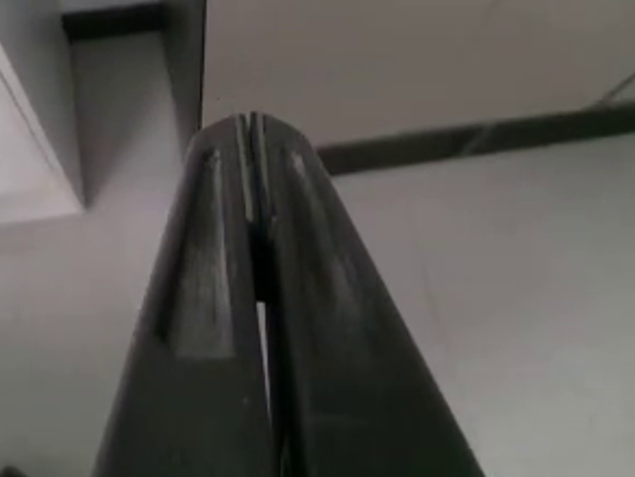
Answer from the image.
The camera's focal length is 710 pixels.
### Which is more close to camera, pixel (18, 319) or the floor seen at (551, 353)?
pixel (18, 319)

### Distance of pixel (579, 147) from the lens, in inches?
51.9 in

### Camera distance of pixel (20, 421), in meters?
1.044 m

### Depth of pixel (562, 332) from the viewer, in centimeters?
126.7 cm

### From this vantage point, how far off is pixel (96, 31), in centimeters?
114.3 cm

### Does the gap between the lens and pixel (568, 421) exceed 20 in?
yes

